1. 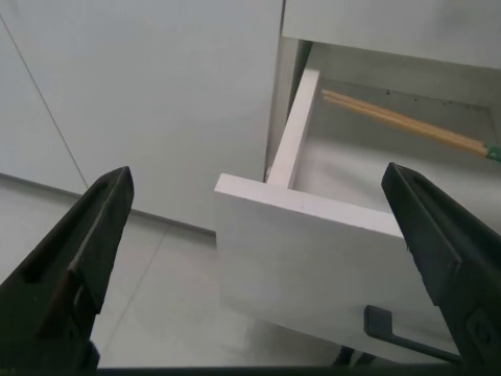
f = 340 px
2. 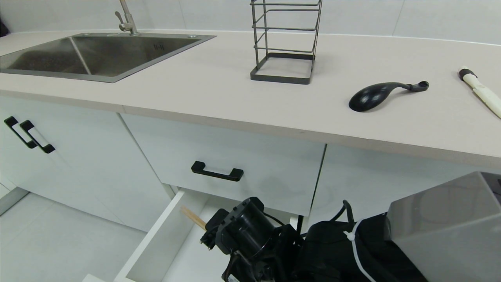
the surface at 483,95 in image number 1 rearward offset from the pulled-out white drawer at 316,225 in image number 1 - 35.2 cm
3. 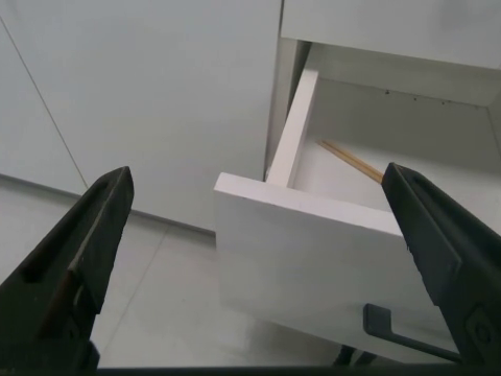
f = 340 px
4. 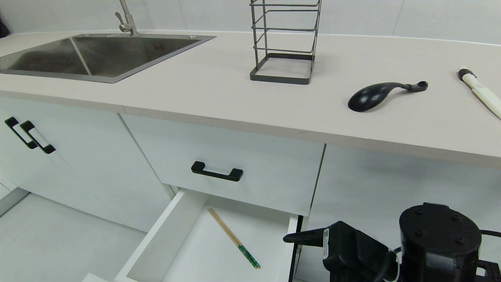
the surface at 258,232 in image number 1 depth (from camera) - 25.1 cm
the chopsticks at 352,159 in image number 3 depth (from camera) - 49.3 cm
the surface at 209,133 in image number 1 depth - 48.5 cm
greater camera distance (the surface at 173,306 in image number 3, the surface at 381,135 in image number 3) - the surface at 173,306 in image number 3
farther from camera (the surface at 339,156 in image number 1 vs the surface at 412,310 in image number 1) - the surface at 339,156 in image number 1
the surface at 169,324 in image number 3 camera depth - 62.2 cm
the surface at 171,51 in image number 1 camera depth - 40.5 cm
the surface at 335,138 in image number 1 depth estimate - 52.4 cm
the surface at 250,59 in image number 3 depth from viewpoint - 39.1 cm
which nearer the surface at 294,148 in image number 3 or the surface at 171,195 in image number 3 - the surface at 294,148 in image number 3
